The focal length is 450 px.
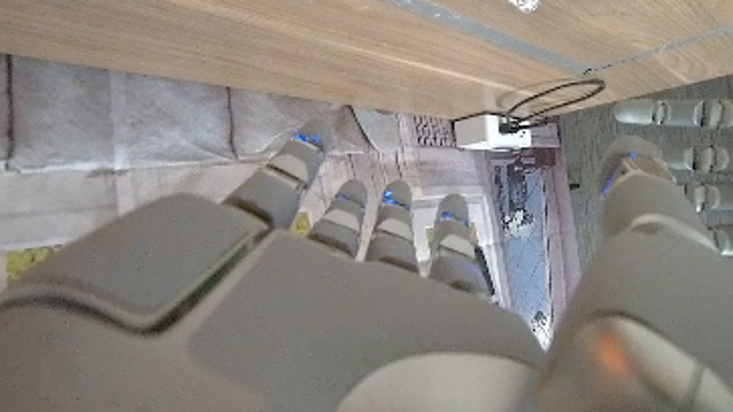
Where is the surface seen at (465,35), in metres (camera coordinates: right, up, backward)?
(0.093, 0.147, -0.398)

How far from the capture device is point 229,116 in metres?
0.517

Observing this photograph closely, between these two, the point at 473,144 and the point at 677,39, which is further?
the point at 473,144

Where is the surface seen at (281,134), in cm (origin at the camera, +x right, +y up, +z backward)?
(-9.9, 8.2, -55.1)

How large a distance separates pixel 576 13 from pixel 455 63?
0.142m

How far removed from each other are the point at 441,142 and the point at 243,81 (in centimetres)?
35.4

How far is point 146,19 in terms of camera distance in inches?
13.72

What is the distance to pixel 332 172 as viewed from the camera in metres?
0.578

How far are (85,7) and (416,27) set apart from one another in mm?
244

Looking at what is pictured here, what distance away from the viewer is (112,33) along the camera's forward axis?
368mm

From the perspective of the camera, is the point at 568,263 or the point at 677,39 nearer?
the point at 677,39

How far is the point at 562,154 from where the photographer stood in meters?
0.970

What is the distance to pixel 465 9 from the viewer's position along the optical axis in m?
0.348

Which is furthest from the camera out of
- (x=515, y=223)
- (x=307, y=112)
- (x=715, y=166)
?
(x=515, y=223)

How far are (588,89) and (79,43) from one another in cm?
59.7

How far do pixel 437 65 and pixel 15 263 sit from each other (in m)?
0.408

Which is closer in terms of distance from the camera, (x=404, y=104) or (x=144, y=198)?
(x=144, y=198)

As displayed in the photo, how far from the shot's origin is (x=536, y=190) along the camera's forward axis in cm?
90.1

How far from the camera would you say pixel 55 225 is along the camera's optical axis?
1.377ft

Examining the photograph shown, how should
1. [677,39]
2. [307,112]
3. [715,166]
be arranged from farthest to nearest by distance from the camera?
1. [307,112]
2. [677,39]
3. [715,166]

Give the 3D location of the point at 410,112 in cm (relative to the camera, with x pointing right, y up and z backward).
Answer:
(7.1, 13.7, -68.5)

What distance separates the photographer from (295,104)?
1.873 feet

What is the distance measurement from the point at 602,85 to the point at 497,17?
30.8 cm
